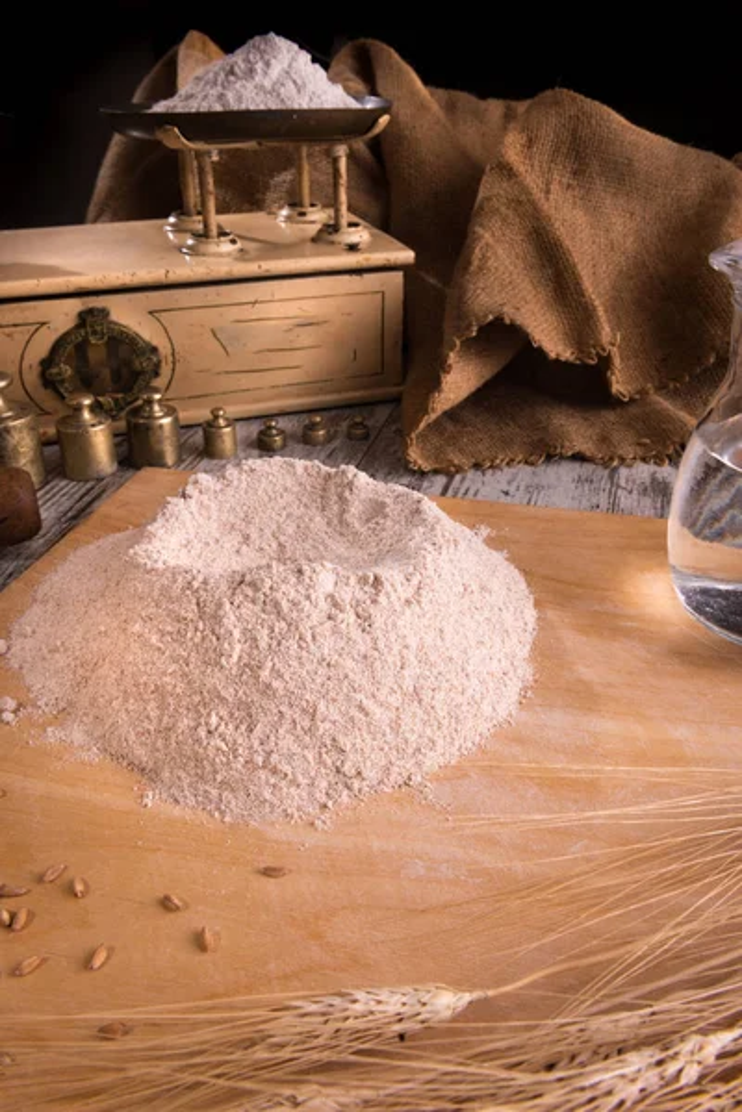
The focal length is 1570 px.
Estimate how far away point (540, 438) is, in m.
1.333
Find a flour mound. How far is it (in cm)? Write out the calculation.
Location: (281, 644)
Edges: (10, 658), (533, 625)
Span in the image = sqrt((533 - 10)^2 + (658 - 625)^2) = 524 px
True span: about 33.2 cm
Depth = focal length * true span / span in the image = 1570 * 33.2 / 524 = 99.5 cm
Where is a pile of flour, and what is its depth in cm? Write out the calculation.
Location: (260, 82)
Edges: (151, 106), (336, 82)
Span in the image = sqrt((336 - 151)^2 + (106 - 82)^2) = 187 px
True span: about 15.4 cm
Depth = focal length * true span / span in the image = 1570 * 15.4 / 187 = 129.3 cm
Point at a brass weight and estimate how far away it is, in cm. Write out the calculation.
Location: (86, 440)
Edges: (78, 393), (91, 477)
Span in the image = sqrt((91 - 78)^2 + (477 - 393)^2) = 85 px
True span: about 6.8 cm
Depth = focal length * true span / span in the image = 1570 * 6.8 / 85 = 125.6 cm
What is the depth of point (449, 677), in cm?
99.9
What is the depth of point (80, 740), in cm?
98.6
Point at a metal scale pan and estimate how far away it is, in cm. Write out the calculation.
Location: (256, 134)
Edges: (112, 126), (345, 164)
Span in the image = sqrt((345 - 112)^2 + (164 - 126)^2) = 236 px
True span: about 19.2 cm
Depth = focal length * true span / span in the image = 1570 * 19.2 / 236 = 127.7 cm
